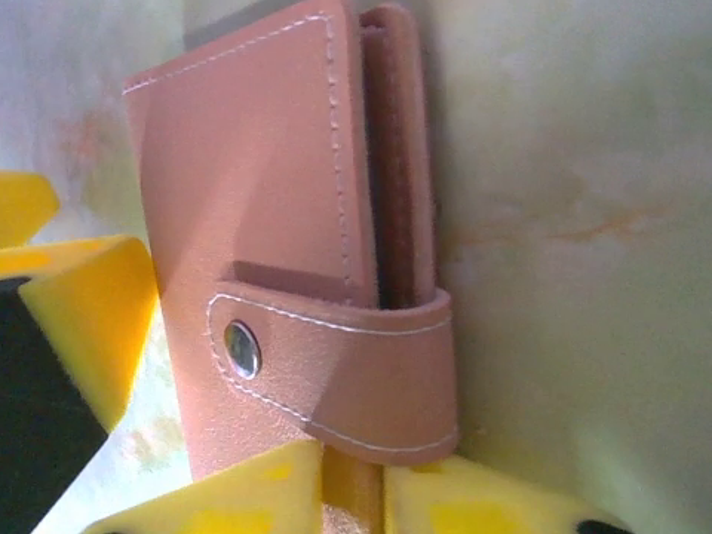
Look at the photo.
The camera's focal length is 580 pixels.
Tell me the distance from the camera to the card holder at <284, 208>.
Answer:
8.8 centimetres
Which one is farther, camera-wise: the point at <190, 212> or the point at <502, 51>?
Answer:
the point at <190, 212>
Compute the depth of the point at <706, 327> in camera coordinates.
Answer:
6.4 centimetres
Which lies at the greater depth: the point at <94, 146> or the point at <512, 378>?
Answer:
the point at <94, 146>
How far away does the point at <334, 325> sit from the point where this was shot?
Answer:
8.0 centimetres
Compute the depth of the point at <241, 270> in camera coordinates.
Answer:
10.1 centimetres
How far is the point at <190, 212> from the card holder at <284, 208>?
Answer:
3.1 centimetres
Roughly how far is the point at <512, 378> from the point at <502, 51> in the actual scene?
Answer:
4.6 centimetres
